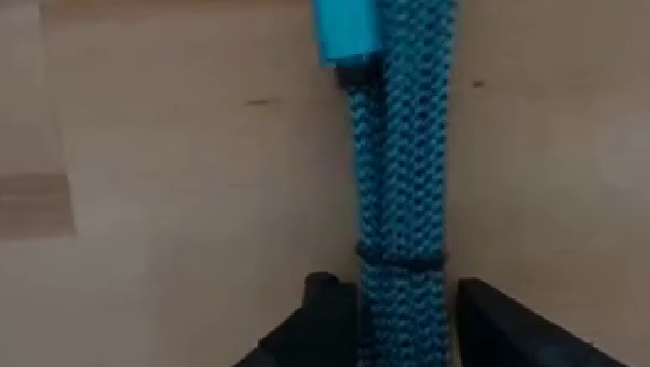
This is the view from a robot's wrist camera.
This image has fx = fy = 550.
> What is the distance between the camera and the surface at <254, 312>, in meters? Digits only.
0.113
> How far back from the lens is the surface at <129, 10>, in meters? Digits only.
0.112
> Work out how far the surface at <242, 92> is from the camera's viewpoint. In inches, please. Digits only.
4.4
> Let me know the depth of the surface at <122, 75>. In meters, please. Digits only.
0.113
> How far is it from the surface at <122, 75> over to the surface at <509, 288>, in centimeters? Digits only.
8.8
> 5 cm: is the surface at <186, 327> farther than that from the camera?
yes
